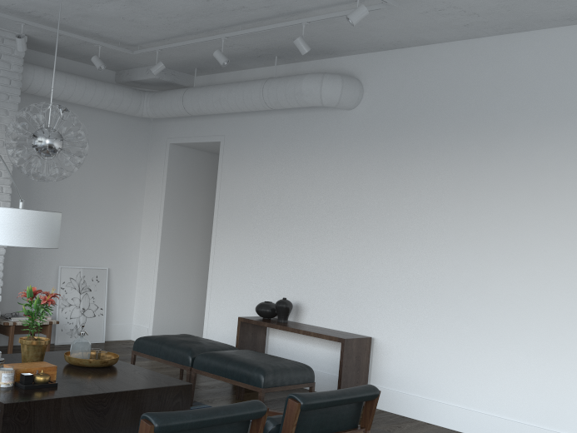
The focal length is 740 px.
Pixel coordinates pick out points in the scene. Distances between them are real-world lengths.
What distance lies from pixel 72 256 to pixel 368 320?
375cm

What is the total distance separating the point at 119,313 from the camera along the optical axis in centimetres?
903

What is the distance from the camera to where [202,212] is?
9.38 metres

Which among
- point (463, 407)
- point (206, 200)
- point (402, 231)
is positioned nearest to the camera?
point (463, 407)

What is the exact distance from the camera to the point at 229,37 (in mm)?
6503

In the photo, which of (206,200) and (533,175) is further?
(206,200)

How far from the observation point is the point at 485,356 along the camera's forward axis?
5.83 m

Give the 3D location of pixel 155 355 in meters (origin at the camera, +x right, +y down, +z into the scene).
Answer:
(-1.14, 1.20, 6.33)

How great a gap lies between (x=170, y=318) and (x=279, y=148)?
9.14 ft

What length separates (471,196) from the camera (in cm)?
604

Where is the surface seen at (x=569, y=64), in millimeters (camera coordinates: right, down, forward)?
(2117, -1146, 5556)

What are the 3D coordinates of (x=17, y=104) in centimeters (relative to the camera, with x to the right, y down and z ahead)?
(-269, -111, 738)

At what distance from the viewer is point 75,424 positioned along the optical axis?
4.34 metres

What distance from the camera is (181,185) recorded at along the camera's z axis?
912 centimetres

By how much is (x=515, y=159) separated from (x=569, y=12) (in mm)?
1161

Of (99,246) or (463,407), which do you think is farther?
(99,246)

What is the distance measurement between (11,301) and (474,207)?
16.6 ft

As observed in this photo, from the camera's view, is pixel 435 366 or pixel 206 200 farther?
pixel 206 200

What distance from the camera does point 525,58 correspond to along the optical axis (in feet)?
19.0

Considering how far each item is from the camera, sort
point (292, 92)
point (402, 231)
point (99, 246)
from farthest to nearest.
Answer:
point (99, 246) > point (292, 92) > point (402, 231)

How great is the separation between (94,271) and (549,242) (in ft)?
17.5

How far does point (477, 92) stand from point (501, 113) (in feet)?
0.98

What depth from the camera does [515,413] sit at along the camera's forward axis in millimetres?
5621
